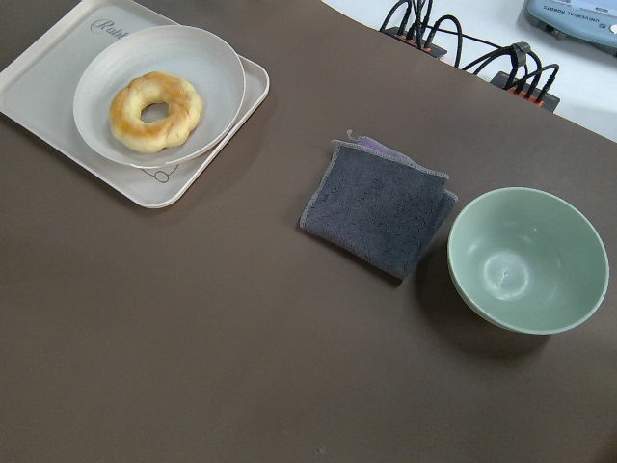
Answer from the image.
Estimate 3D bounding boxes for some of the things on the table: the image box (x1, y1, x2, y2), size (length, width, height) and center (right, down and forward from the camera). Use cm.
- light green bowl: [447, 187, 609, 335], [13.1, 12.5, 5.3], [19.3, 3.0, 41.2] cm
- dark gray cloth: [300, 137, 457, 280], [13.7, 12.5, 1.5], [7.0, -3.0, 46.5] cm

